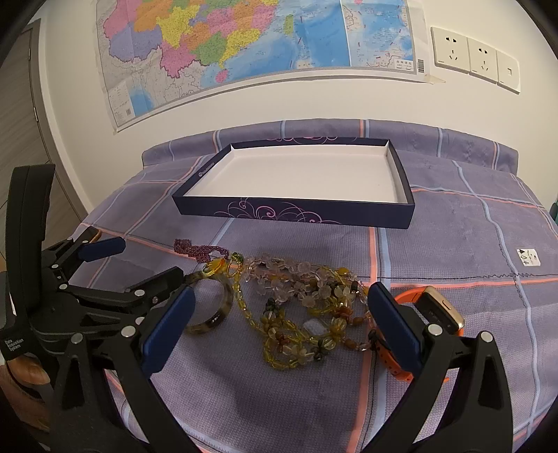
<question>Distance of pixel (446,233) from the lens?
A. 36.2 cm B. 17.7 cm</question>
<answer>B</answer>
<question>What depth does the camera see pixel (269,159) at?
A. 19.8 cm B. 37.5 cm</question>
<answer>B</answer>
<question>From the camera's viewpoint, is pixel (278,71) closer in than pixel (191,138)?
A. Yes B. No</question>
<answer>A</answer>
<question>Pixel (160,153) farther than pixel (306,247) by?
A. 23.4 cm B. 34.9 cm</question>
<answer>B</answer>
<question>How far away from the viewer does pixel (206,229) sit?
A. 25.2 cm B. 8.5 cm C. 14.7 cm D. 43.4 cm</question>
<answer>A</answer>
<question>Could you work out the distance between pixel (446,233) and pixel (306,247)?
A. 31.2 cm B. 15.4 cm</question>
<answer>B</answer>
